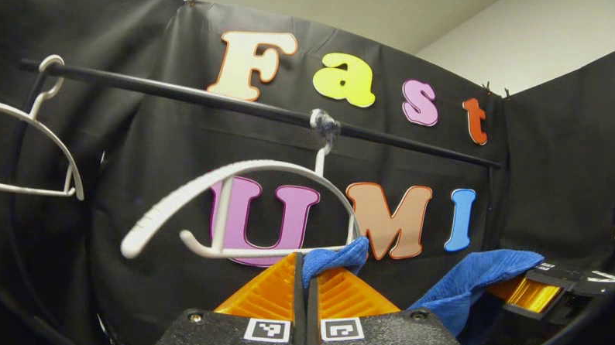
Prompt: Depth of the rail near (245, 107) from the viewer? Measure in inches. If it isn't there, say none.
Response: approx. 9.9 in

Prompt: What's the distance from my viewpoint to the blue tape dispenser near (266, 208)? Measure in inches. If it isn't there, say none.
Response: none

